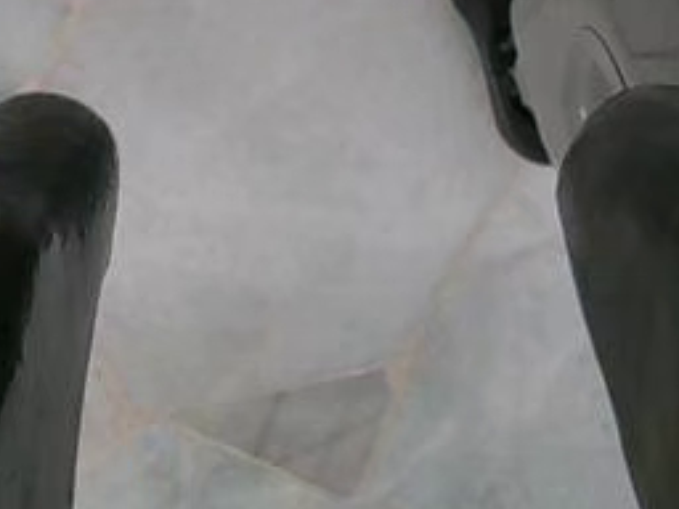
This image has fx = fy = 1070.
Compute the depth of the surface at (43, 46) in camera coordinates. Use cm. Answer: 61.6 cm
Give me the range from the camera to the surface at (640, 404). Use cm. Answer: 8.9 cm
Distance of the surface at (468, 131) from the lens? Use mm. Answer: 631 mm
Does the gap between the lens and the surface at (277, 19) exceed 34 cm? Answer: yes
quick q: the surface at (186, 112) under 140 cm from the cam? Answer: yes
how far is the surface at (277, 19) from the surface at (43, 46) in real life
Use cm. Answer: 14.3 cm
